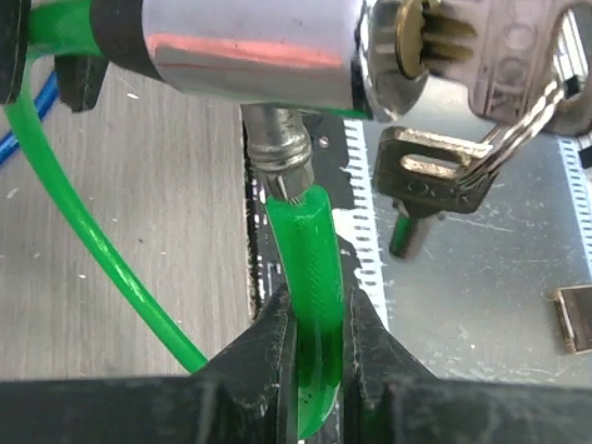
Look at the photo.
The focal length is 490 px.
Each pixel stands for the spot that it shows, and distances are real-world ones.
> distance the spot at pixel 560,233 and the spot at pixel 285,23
0.653 metres
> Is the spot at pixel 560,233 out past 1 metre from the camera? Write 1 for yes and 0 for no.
0
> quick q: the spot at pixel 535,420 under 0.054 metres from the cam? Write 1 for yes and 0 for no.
1
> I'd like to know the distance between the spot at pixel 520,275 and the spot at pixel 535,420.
0.588 metres
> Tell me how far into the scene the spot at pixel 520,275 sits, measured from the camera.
0.563 metres
